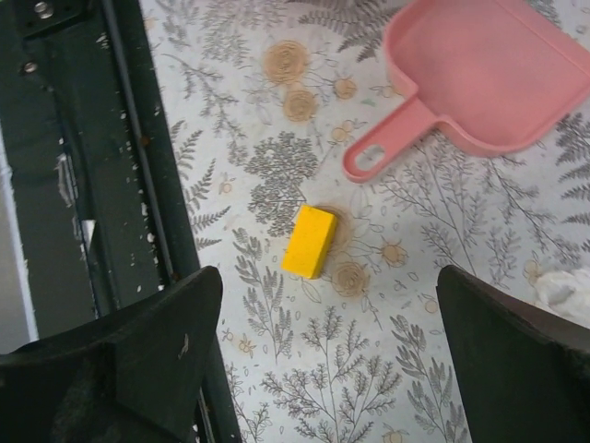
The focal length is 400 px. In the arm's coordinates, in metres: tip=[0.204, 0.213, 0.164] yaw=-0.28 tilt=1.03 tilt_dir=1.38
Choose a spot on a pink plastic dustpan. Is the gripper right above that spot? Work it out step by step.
Pink plastic dustpan: at (494, 74)
Where the gripper would land: (363, 279)
Gap right in the image ≈ 0.106 m
Gap up in the image ≈ 0.156 m
Image right, in the arm's axes = (cos(yaw), sin(yaw)) = (cos(-0.28), sin(-0.28)) = (0.961, -0.276)
Image up, in the arm's axes = (-sin(yaw), cos(yaw)) = (0.276, 0.961)
Move = gap right * image right + gap up * image up = 0.106 * (0.961, -0.276) + 0.156 * (0.276, 0.961) = (0.145, 0.121) m
New position = tip + move = (0.204, 0.213) + (0.145, 0.121) = (0.349, 0.334) m
Distance to move = sqrt(0.145^2 + 0.121^2) = 0.189 m
Lined up (within 0.02 m)? 0.189 >= 0.02, so no
